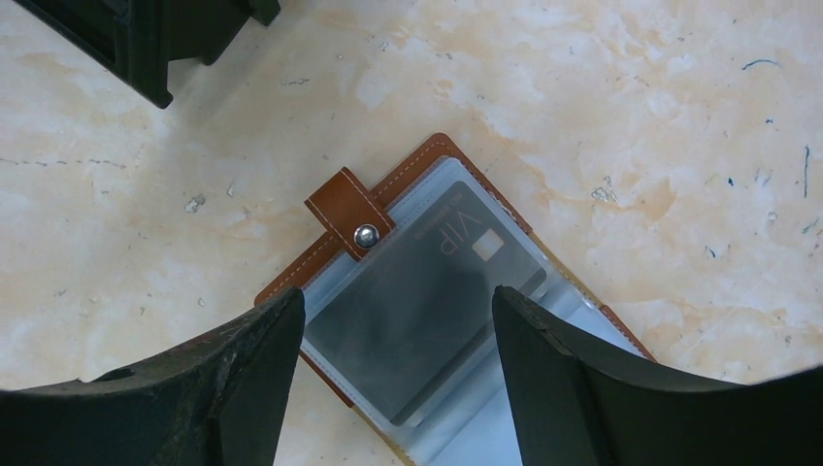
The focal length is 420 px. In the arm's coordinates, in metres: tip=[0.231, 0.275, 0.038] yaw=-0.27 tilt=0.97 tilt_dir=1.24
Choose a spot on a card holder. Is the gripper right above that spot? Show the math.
Card holder: at (398, 282)
Where the gripper would land: (398, 292)
Error right in the picture ≈ 0.000 m
Error up in the picture ≈ 0.004 m
Picture right, in the arm's axes = (cos(yaw), sin(yaw)) = (cos(-0.27), sin(-0.27)) = (0.964, -0.267)
Picture up, in the arm's axes = (-sin(yaw), cos(yaw)) = (0.267, 0.964)
Move = error right × picture right + error up × picture up = 0.000 × (0.964, -0.267) + 0.004 × (0.267, 0.964) = (0.001, 0.004) m
Goal = tip + move = (0.231, 0.275) + (0.001, 0.004) = (0.232, 0.279) m
Length of the move = √(0.001² + 0.004²) = 0.004 m
Lined up (within 0.02 m)? 0.004 < 0.02, so yes
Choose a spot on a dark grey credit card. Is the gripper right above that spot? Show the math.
Dark grey credit card: at (401, 327)
Where the gripper would land: (398, 292)
Error right in the picture ≈ 0.001 m
Error up in the picture ≈ -0.013 m
Picture right, in the arm's axes = (cos(yaw), sin(yaw)) = (cos(-0.27), sin(-0.27)) = (0.964, -0.267)
Picture up, in the arm's axes = (-sin(yaw), cos(yaw)) = (0.267, 0.964)
Move = error right × picture right + error up × picture up = 0.001 × (0.964, -0.267) + (-0.013) × (0.267, 0.964) = (-0.003, -0.013) m
Goal = tip + move = (0.231, 0.275) + (-0.003, -0.013) = (0.228, 0.262) m
Length of the move = √((-0.003)² + (-0.013)²) = 0.013 m
Lined up (within 0.02 m)? 0.013 < 0.02, so yes
